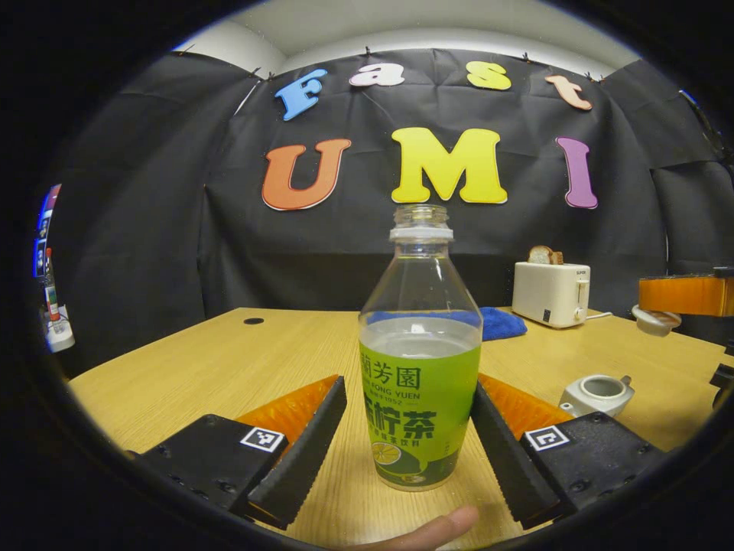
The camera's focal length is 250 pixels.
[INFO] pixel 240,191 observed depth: 661 mm.
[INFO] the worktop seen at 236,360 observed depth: 311 mm.
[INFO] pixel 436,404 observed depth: 94 mm.
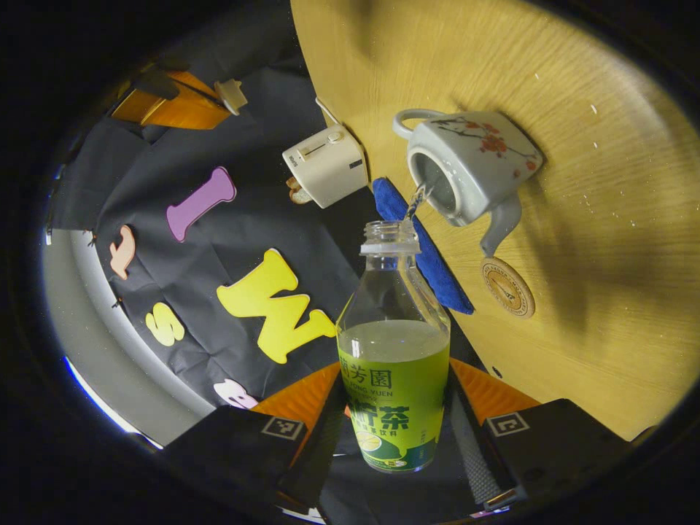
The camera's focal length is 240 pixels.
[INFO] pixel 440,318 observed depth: 99 mm.
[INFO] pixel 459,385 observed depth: 90 mm.
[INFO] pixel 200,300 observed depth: 652 mm.
